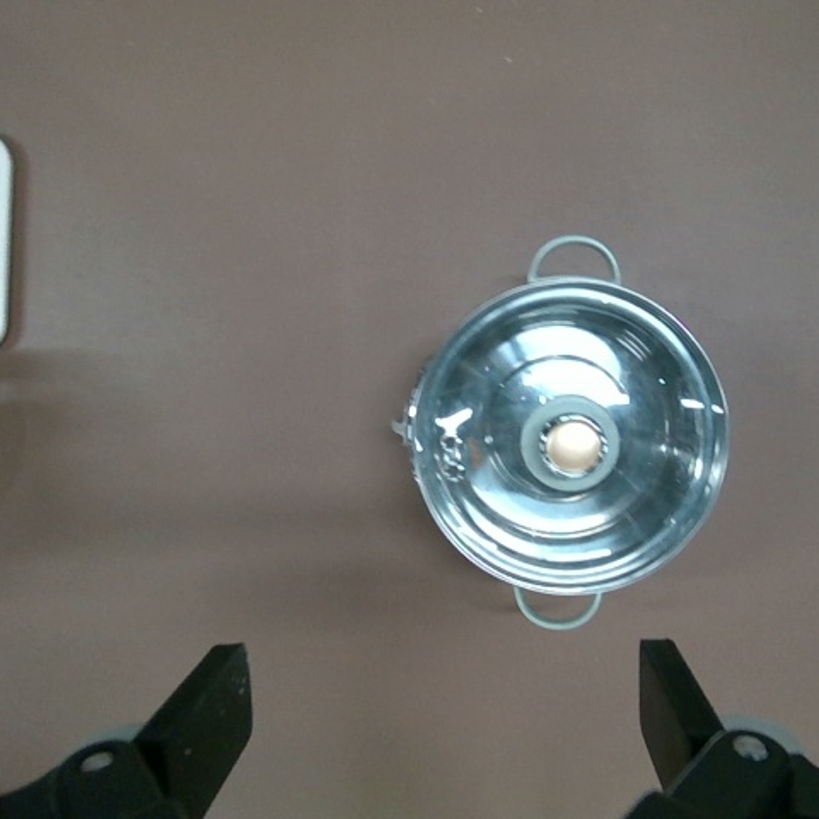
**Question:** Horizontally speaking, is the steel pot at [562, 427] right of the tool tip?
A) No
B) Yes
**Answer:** B) Yes

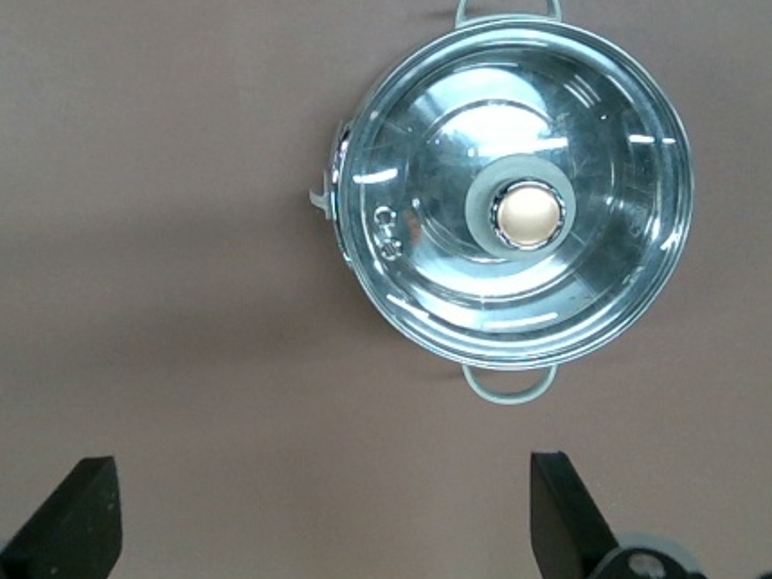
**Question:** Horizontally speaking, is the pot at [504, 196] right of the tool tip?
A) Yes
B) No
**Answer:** A) Yes

